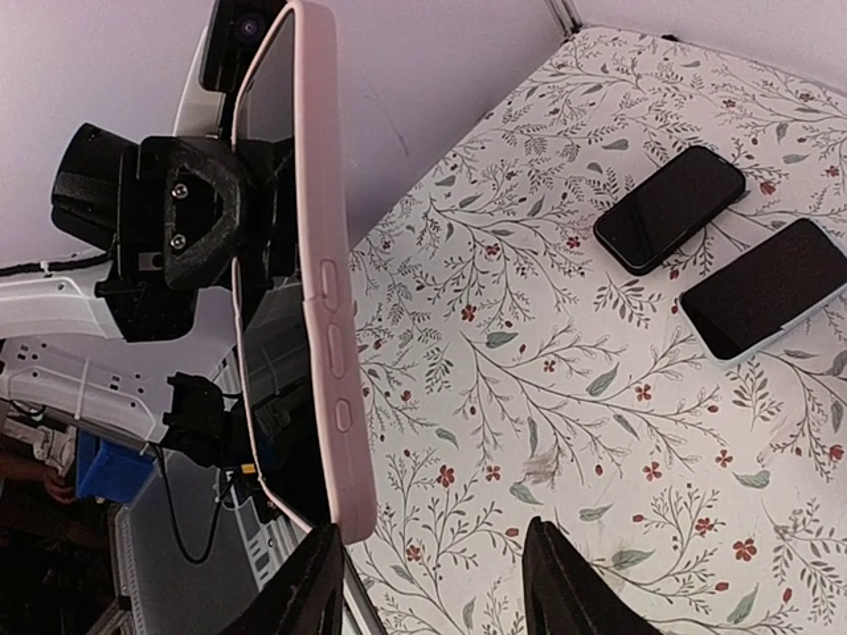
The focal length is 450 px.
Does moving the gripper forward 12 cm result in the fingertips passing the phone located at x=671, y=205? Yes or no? No.
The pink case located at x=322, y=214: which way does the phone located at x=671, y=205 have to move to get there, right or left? Left.
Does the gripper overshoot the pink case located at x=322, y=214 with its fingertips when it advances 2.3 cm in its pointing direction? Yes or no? No.
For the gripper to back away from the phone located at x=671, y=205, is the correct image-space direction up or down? Down.
